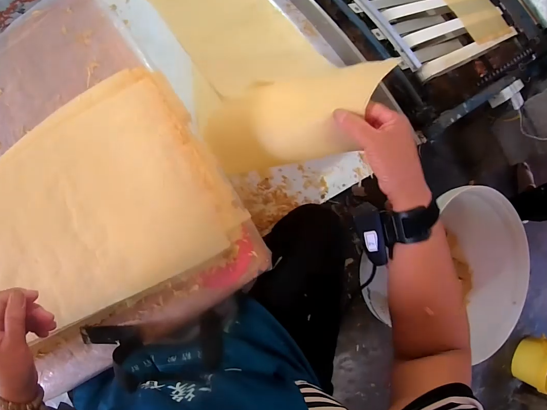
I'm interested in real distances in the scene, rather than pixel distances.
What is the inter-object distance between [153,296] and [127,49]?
445mm

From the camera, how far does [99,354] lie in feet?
1.39

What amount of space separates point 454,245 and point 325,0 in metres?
0.87

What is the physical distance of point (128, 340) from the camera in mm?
423

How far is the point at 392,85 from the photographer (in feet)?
1.97

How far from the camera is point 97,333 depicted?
42.3 cm

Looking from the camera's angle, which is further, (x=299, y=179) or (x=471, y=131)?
(x=471, y=131)

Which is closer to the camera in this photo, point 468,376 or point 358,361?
point 468,376

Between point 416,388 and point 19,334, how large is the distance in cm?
40.6

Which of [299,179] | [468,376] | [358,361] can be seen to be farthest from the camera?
[358,361]

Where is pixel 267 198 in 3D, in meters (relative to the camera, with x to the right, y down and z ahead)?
(-0.012, -0.013, 0.635)

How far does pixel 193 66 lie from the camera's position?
0.65 meters

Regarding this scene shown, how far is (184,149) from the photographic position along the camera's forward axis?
0.38 m

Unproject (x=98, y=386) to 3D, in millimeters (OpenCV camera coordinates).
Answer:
(-278, 304, 399)

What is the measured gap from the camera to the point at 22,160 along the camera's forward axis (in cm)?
34.6

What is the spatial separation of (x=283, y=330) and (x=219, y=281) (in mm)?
125

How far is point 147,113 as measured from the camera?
378 mm

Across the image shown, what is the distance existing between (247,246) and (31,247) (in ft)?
1.06

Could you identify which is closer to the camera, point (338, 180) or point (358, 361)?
point (338, 180)

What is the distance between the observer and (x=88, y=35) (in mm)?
482

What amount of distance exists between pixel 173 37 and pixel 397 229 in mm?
649

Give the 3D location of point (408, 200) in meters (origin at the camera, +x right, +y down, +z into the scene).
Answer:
(0.148, -0.006, 0.321)

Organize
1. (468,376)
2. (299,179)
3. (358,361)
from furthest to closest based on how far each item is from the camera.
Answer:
(358,361)
(299,179)
(468,376)
